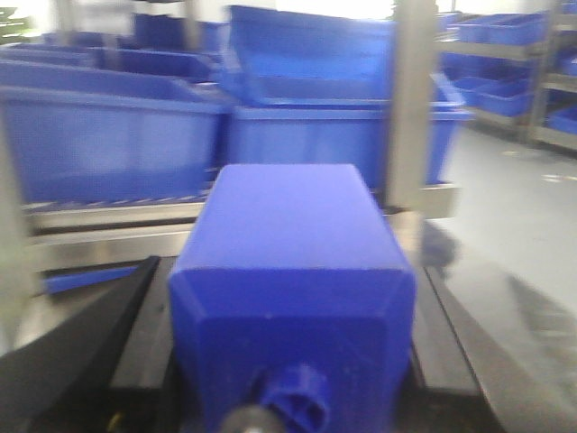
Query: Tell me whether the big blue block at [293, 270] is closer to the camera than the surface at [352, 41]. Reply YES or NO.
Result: YES
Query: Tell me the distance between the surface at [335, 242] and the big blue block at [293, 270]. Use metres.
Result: 0.013 m
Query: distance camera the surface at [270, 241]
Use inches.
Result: 3.4 in
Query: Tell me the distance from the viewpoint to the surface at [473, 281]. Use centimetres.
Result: 59.2 cm
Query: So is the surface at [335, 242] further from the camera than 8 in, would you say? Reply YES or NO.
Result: NO
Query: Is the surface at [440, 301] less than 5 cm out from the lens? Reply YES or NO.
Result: NO
